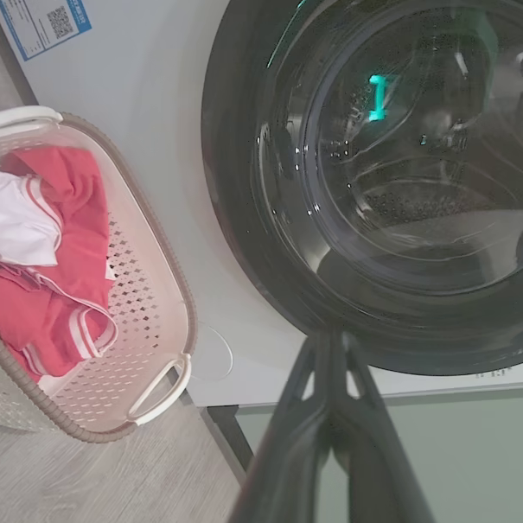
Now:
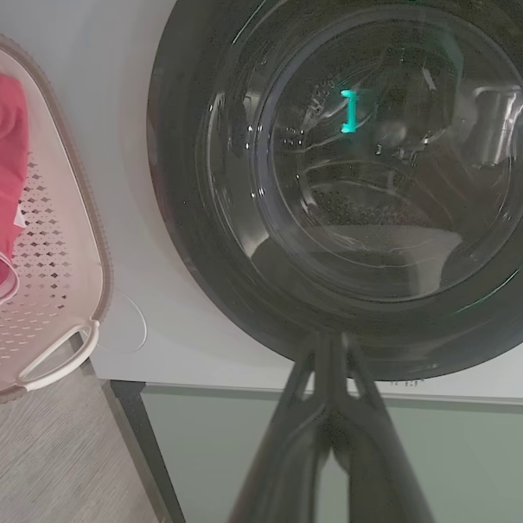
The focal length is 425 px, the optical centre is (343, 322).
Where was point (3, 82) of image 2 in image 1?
[78, 155]
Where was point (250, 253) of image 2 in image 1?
[315, 268]
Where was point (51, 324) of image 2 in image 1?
[149, 362]
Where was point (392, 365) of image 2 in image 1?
[475, 356]
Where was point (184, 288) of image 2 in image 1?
[260, 312]
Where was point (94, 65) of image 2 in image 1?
[151, 122]
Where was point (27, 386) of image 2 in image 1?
[136, 421]
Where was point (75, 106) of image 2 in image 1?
[140, 163]
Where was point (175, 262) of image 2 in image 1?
[248, 289]
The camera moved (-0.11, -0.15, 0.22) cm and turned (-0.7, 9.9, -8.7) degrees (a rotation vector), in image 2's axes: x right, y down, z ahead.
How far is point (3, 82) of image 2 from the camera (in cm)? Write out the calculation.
In image 1: (78, 155)
Lens distortion: too large to triangulate
Estimated depth ≈ 38.8 cm
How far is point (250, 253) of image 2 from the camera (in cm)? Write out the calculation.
In image 1: (315, 268)
Lens distortion: small
Corrected for the turn = (315, 268) rotated by (0.7, -9.9, 8.7) degrees = (249, 252)
Disparity in x = 249 - 250 = -1 px, too small to triangulate
Estimated depth ≈ 49.4 cm
